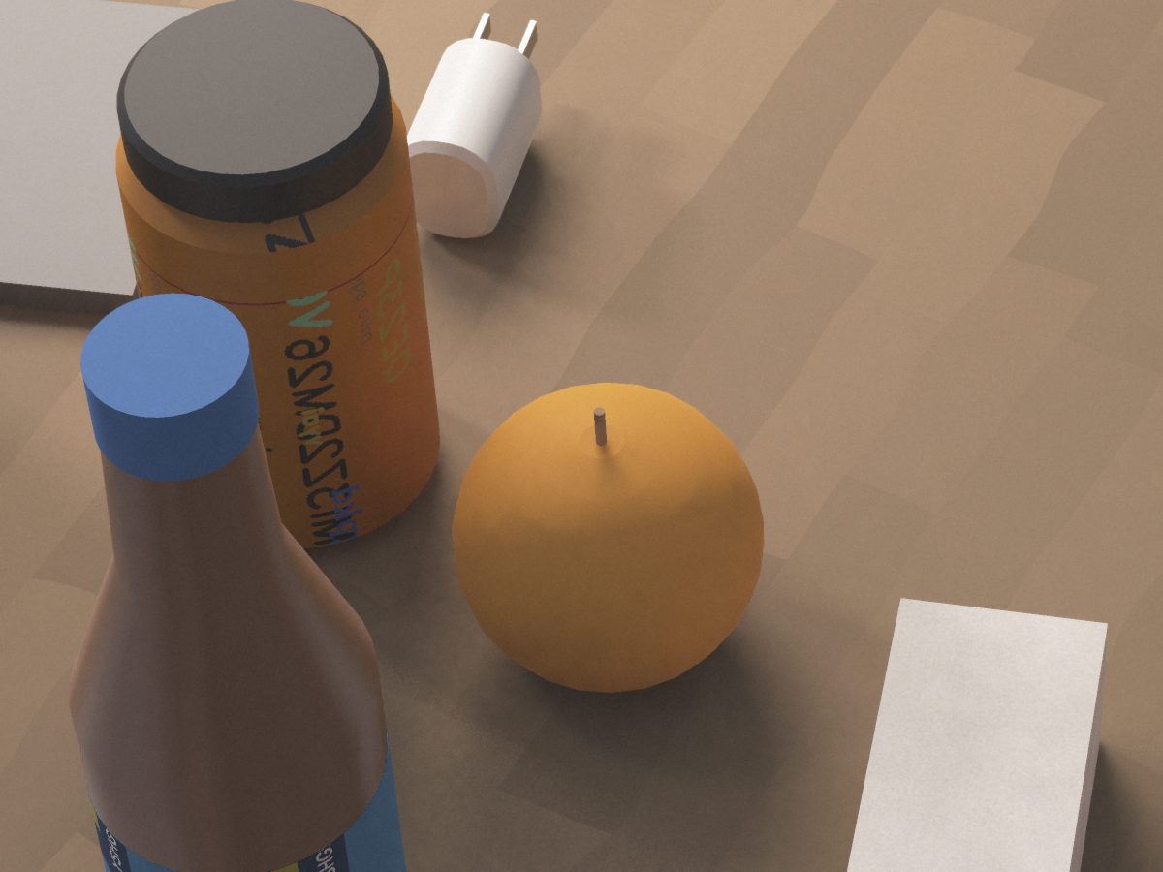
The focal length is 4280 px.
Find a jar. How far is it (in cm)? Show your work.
Pixel: (292, 243)
Opposite edges: (137, 289), (420, 257)
Span in the image = √((420 - 137)² + (289 - 257)²) = 285 px
Actual span ≈ 6.5 cm
Distance = focal length × actual span / span in the image = 4280 × 6.5 / 285 = 97.6 cm
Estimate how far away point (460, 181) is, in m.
1.078
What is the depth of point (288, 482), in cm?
100.4
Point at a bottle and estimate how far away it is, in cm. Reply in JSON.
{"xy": [216, 629], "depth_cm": 78.9}
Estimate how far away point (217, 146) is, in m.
0.941
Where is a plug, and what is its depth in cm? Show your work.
Pixel: (473, 133)
Opposite edges: (430, 231), (508, 45)
Span in the image = √((508 - 430)² + (231 - 45)²) = 202 px
Actual span ≈ 5.2 cm
Distance = focal length × actual span / span in the image = 4280 × 5.2 / 202 = 110.2 cm
